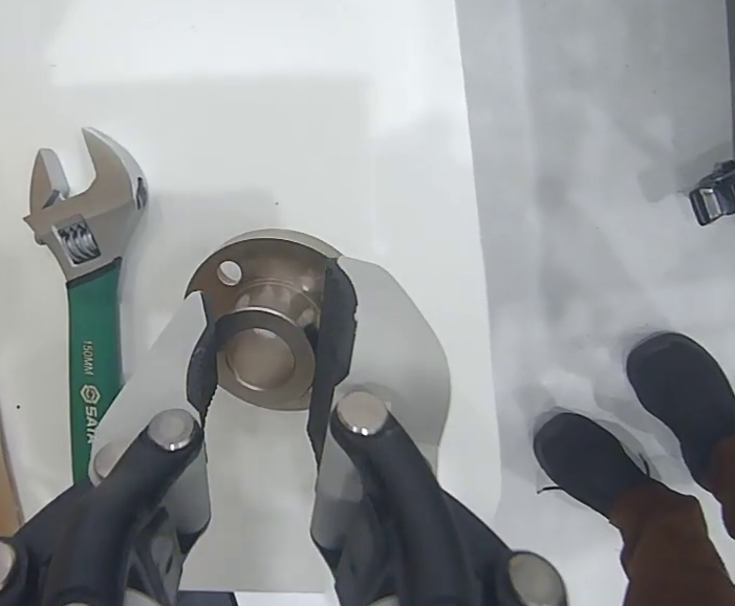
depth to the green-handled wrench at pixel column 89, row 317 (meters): 0.158
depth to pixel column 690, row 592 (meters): 0.579
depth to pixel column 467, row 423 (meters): 0.171
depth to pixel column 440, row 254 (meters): 0.157
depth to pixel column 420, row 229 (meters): 0.156
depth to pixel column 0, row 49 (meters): 0.145
